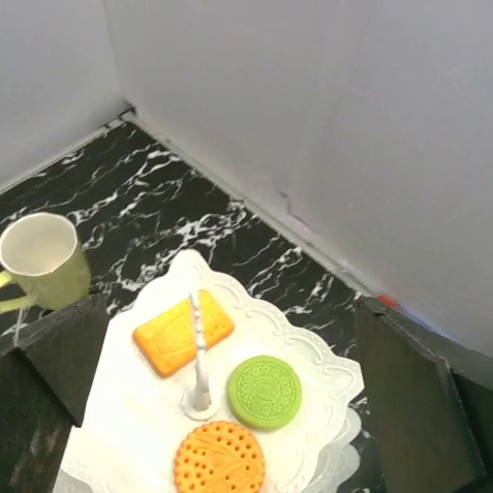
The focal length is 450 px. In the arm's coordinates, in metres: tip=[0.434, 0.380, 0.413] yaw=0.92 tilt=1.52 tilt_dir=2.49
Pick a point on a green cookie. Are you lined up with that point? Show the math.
Green cookie: pixel (264, 391)
Spot straight below the gripper: (221, 420)
Error right in the image: about 0.024 m
Error up in the image: about 0.017 m
Image right, in the arm's axes = (cos(yaw), sin(yaw)) = (cos(0.92), sin(0.92)) = (0.606, 0.796)
Image up, in the arm's axes = (-sin(yaw), cos(yaw)) = (-0.796, 0.606)
Move = error right * image right + error up * image up = 0.024 * (0.606, 0.796) + 0.017 * (-0.796, 0.606) = (0.001, 0.029) m
Goal = tip + move = (0.434, 0.380) + (0.001, 0.029) = (0.435, 0.409) m
Distance to move = sqrt(0.001^2 + 0.029^2) = 0.029 m
Lined up (within 0.02 m)? 0.029 >= 0.02, so no
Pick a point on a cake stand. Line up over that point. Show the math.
Cake stand: pixel (122, 434)
Spot straight below the gripper: (221, 420)
Error right in the image: about -0.054 m
Error up in the image: about -0.006 m
Image right, in the arm's axes = (cos(yaw), sin(yaw)) = (cos(0.92), sin(0.92)) = (0.606, 0.796)
Image up, in the arm's axes = (-sin(yaw), cos(yaw)) = (-0.796, 0.606)
Move = error right * image right + error up * image up = -0.054 * (0.606, 0.796) + (-0.006) * (-0.796, 0.606) = (-0.028, -0.047) m
Goal = tip + move = (0.434, 0.380) + (-0.028, -0.047) = (0.406, 0.333) m
Distance to move = sqrt((-0.028)^2 + (-0.047)^2) = 0.055 m
Lined up before the move (within 0.02 m)? 0.055 >= 0.02, so no
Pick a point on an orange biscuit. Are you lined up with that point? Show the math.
Orange biscuit: pixel (182, 333)
Spot straight below the gripper: (221, 420)
Error right in the image: about -0.025 m
Error up in the image: about 0.051 m
Image right, in the arm's axes = (cos(yaw), sin(yaw)) = (cos(0.92), sin(0.92)) = (0.606, 0.796)
Image up, in the arm's axes = (-sin(yaw), cos(yaw)) = (-0.796, 0.606)
Move = error right * image right + error up * image up = -0.025 * (0.606, 0.796) + 0.051 * (-0.796, 0.606) = (-0.056, 0.011) m
Goal = tip + move = (0.434, 0.380) + (-0.056, 0.011) = (0.378, 0.391) m
Distance to move = sqrt((-0.056)^2 + 0.011^2) = 0.057 m
Lined up (within 0.02 m)? 0.057 >= 0.02, so no
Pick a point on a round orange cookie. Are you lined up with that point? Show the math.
Round orange cookie: pixel (219, 461)
Spot straight below the gripper: (221, 420)
Error right in the image: about 0.000 m
Error up in the image: about -0.021 m
Image right, in the arm's axes = (cos(yaw), sin(yaw)) = (cos(0.92), sin(0.92)) = (0.606, 0.796)
Image up, in the arm's axes = (-sin(yaw), cos(yaw)) = (-0.796, 0.606)
Move = error right * image right + error up * image up = 0.000 * (0.606, 0.796) + (-0.021) * (-0.796, 0.606) = (0.017, -0.013) m
Goal = tip + move = (0.434, 0.380) + (0.017, -0.013) = (0.451, 0.367) m
Distance to move = sqrt(0.017^2 + (-0.013)^2) = 0.021 m
Lined up (within 0.02 m)? 0.021 >= 0.02, so no
